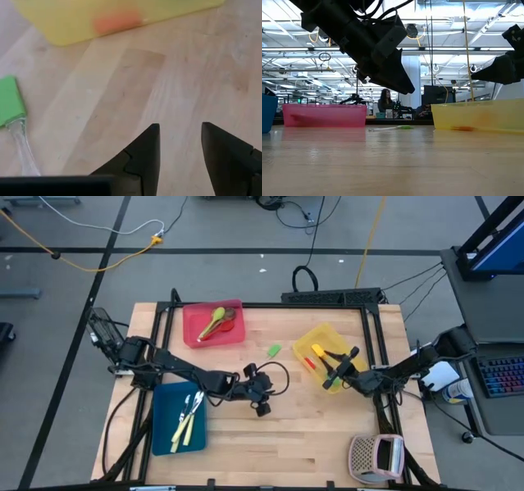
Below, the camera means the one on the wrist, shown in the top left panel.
The gap between the jaw tips and the yellow tray @ (119, 15) is about 19 centimetres.
